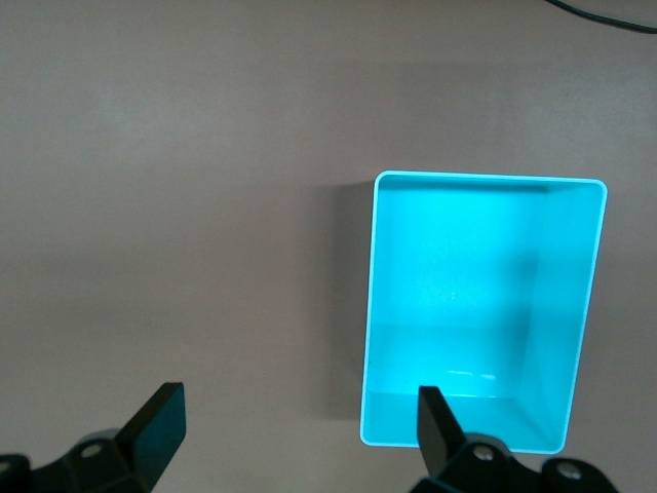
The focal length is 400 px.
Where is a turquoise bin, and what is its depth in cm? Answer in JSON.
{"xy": [482, 262], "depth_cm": 52.3}
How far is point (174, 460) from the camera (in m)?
0.59
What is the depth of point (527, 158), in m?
0.50
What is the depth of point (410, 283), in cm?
53.1
